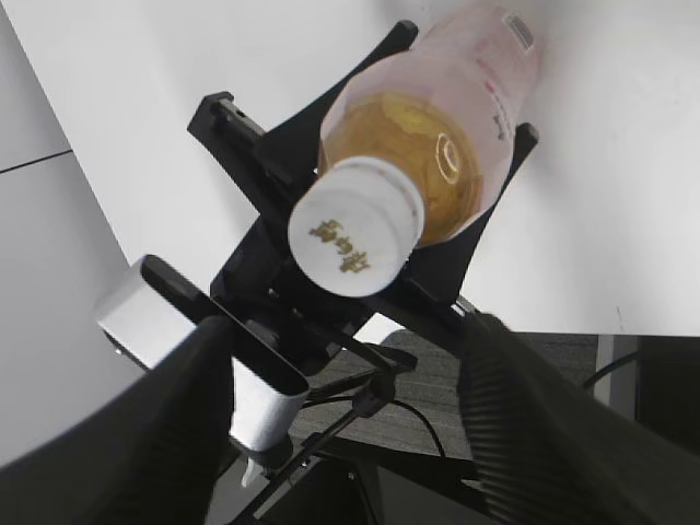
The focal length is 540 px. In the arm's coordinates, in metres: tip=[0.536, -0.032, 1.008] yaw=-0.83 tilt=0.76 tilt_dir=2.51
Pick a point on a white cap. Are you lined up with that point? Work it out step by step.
White cap: at (356, 226)
Going straight down, the gripper lands at: (656, 109)
Offset right in the picture: about -0.018 m
Offset up in the picture: about 0.015 m (measured parallel to the ground, though from here the point appears below the landing spot)
Picture right, in the arm's axes = (cos(yaw), sin(yaw)) = (cos(-0.83), sin(-0.83)) = (0.675, -0.738)
Picture up, in the arm's axes = (-sin(yaw), cos(yaw)) = (0.738, 0.675)
Move = offset right * picture right + offset up * picture up = -0.018 * (0.675, -0.738) + 0.015 * (0.738, 0.675) = (-0.001, 0.023) m
New position = tip + move = (0.536, -0.032) + (-0.001, 0.023) = (0.535, -0.009) m
Distance to move = sqrt((-0.001)^2 + 0.023^2) = 0.023 m
Lined up (within 0.02 m)? 0.023 >= 0.02, so no
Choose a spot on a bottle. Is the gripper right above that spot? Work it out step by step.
Bottle: at (419, 130)
Going straight down, the gripper lands at: (656, 109)
Offset right in the picture: about -0.030 m
Offset up in the picture: about 0.026 m (measured parallel to the ground, though from here the point appears below the landing spot)
Picture right, in the arm's axes = (cos(yaw), sin(yaw)) = (cos(-0.83), sin(-0.83)) = (0.675, -0.738)
Picture up, in the arm's axes = (-sin(yaw), cos(yaw)) = (0.738, 0.675)
Move = offset right * picture right + offset up * picture up = -0.030 * (0.675, -0.738) + 0.026 * (0.738, 0.675) = (-0.001, 0.040) m
New position = tip + move = (0.536, -0.032) + (-0.001, 0.040) = (0.535, 0.008) m
Distance to move = sqrt((-0.001)^2 + 0.040^2) = 0.040 m
Lined up (within 0.02 m)? 0.040 >= 0.02, so no
